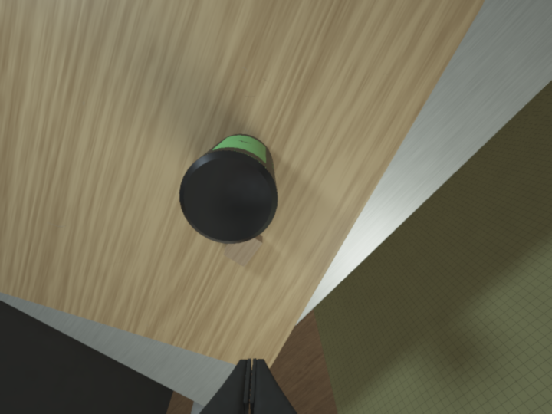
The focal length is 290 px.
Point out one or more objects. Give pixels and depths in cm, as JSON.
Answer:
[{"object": "block", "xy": [243, 250], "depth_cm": 31.8}, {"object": "can", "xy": [231, 191], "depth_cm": 18.6}]

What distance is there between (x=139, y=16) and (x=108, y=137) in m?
0.12

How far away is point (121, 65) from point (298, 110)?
17.3 cm

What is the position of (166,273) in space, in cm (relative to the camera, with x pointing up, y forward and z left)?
(-8.0, 34.4, 13.1)

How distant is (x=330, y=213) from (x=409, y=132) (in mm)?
118

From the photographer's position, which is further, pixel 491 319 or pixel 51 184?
pixel 491 319

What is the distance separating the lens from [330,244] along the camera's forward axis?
0.34 meters

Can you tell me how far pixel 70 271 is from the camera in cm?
33.9

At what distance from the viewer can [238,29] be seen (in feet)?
0.86

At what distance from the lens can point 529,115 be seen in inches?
28.66

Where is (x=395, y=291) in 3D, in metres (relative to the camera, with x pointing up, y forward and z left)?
(-0.212, 0.716, -0.301)

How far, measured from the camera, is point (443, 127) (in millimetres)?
298

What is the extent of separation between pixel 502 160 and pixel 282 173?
68.5 centimetres

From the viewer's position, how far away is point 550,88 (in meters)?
0.73

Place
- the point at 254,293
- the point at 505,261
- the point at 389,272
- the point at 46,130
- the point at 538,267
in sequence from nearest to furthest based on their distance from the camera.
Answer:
the point at 46,130
the point at 254,293
the point at 538,267
the point at 505,261
the point at 389,272

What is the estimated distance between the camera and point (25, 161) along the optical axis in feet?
0.96

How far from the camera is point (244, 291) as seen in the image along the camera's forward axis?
1.170ft

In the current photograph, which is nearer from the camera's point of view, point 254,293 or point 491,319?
point 254,293
